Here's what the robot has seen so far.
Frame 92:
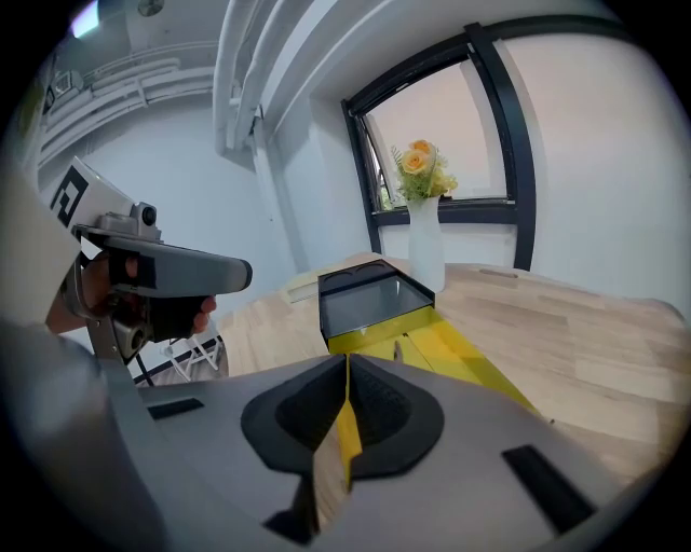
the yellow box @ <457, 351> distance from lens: 211 mm.
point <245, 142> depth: 1243 mm.
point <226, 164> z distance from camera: 1294 mm.
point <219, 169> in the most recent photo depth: 1268 mm.
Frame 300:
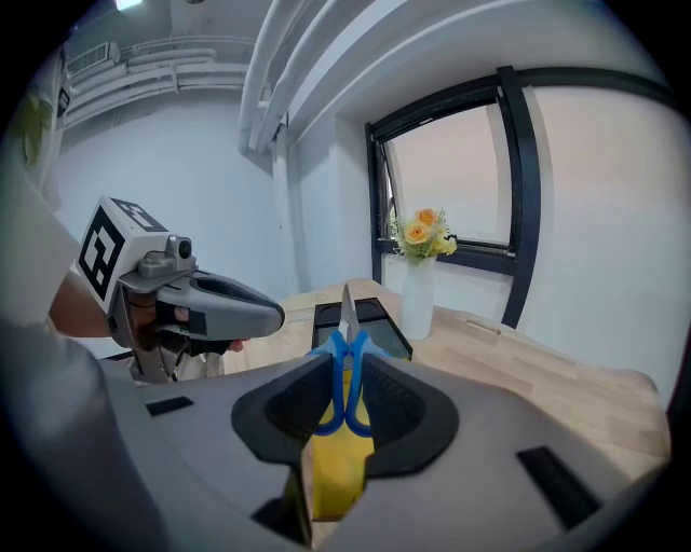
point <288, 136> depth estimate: 1271 mm.
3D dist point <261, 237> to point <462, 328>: 1882 mm.
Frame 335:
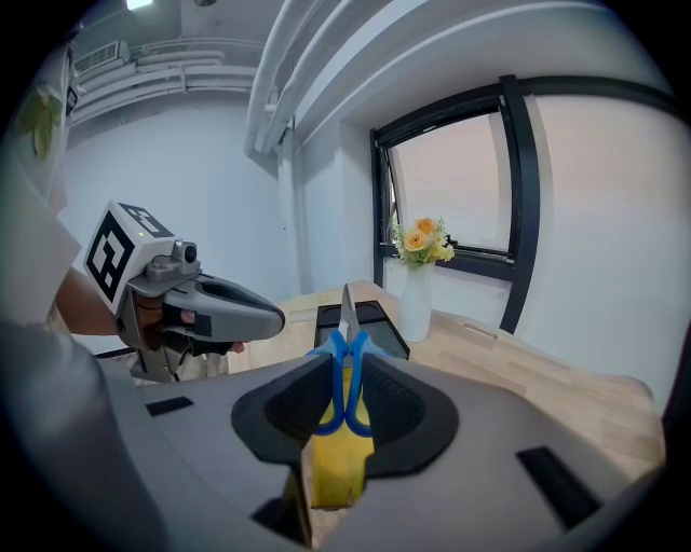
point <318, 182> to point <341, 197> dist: 436 mm.
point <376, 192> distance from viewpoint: 1100 mm.
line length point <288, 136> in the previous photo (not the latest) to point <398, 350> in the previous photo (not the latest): 1932 mm.
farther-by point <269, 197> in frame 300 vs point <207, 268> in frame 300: 218 mm.
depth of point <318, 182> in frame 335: 1271 mm.
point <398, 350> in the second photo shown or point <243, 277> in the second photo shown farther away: Point <243, 277> in the second photo shown.
